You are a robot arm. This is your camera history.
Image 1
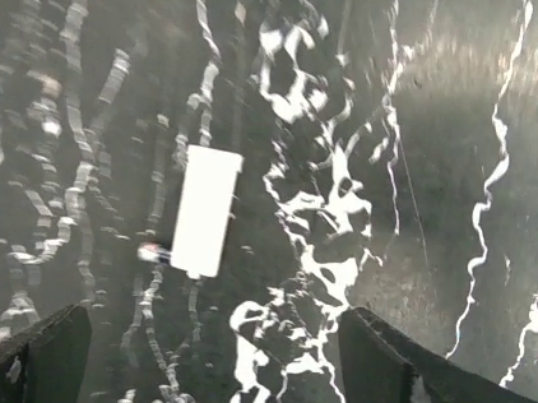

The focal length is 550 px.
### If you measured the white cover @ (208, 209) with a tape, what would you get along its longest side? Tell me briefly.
It measures roughly 0.07 meters.

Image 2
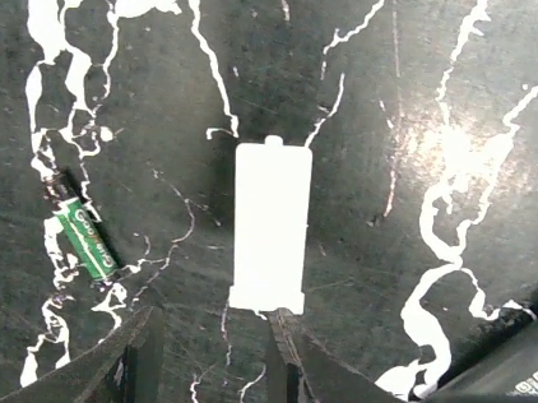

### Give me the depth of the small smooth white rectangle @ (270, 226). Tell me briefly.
Approximately 0.19 meters.

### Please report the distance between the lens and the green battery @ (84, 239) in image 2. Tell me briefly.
I'd say 0.19 meters.

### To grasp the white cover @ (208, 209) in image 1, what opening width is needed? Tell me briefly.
That'd be about 0.03 meters.

